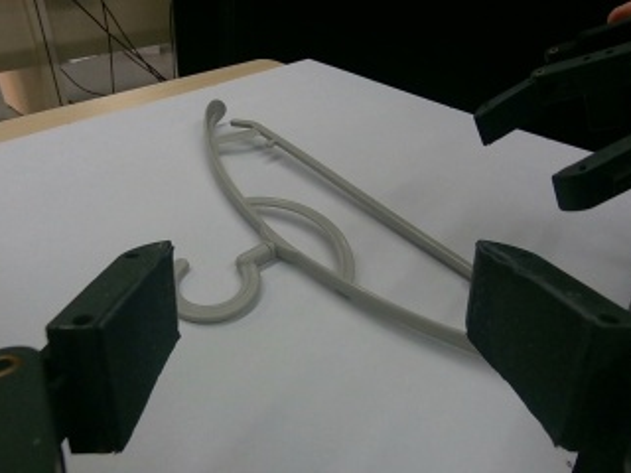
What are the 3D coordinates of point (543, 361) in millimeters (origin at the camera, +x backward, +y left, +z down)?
(-79, -41, 23)

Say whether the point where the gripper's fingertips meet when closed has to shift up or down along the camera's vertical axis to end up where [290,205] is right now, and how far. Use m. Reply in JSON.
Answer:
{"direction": "up", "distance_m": 0.032}

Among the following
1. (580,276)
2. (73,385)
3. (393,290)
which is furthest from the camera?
(580,276)

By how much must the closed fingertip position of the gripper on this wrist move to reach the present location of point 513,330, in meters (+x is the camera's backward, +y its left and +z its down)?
(0.026, -0.037, 0.011)

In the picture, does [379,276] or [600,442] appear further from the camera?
[379,276]

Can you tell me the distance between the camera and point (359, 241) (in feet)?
1.102

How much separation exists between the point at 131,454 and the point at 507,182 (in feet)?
1.294

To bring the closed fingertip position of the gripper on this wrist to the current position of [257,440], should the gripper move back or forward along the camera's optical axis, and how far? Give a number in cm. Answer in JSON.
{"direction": "forward", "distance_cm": 9.1}

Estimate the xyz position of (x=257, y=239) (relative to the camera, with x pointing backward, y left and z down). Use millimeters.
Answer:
(-323, 45, 2)

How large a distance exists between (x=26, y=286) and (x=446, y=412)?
26.1 centimetres

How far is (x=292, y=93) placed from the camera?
55.9 cm

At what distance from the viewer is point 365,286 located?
0.972ft

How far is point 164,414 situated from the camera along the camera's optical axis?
0.680 feet

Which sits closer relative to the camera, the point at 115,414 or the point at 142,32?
the point at 115,414

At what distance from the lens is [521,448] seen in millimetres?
220

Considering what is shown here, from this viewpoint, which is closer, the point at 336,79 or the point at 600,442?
the point at 600,442

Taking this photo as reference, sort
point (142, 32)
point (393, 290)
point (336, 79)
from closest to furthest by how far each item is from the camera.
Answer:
1. point (393, 290)
2. point (336, 79)
3. point (142, 32)

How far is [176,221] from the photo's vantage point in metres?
0.328

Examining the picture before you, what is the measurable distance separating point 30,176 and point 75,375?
36.2 centimetres

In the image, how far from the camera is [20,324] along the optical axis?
236 mm

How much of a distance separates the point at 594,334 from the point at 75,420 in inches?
3.29

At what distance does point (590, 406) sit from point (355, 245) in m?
0.260

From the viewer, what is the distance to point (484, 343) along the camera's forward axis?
0.097 metres

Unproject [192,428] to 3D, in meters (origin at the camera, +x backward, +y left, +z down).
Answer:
(-0.204, 0.060, 0.094)

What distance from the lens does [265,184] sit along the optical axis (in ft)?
1.262

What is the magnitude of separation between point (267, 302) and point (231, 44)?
136.6 centimetres

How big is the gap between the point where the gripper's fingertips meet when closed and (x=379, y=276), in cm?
19.8
